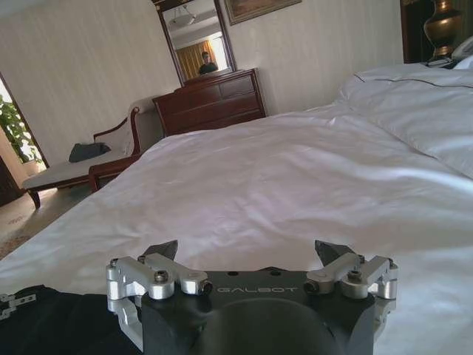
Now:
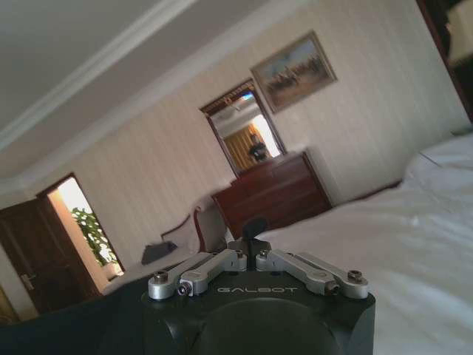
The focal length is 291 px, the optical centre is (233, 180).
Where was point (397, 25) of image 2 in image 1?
out of view
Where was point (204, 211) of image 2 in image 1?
[142, 113]
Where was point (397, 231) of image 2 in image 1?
[316, 127]
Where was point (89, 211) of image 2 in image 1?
[8, 100]
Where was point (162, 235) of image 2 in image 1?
[94, 136]
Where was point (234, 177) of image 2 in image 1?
[179, 85]
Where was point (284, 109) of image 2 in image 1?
[243, 22]
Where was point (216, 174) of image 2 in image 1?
[161, 77]
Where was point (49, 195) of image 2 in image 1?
out of view
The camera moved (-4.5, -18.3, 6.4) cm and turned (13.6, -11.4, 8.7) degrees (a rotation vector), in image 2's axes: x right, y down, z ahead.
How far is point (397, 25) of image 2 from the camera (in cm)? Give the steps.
Match in image 1: out of view, so can't triangulate
Depth by eye ~ 290.5 cm
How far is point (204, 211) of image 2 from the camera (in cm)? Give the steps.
Match in image 1: (142, 113)
Lens distortion: small
With the camera's turn undone = (142, 113) rotated by (-13.6, 11.4, -8.7) degrees = (200, 194)
Parallax in y = 194 - 211 = -17 px
Pixels from centre = 194 - 180 = 14 px
Depth = (focal length * move down - pixels from centre * move ahead) / parallax = (291 * (-18.3) - 14 * 6.4) / (-17) = (-5325.3 - 89.6) / (-17) = -5414.9 / (-17) = 318.5 cm
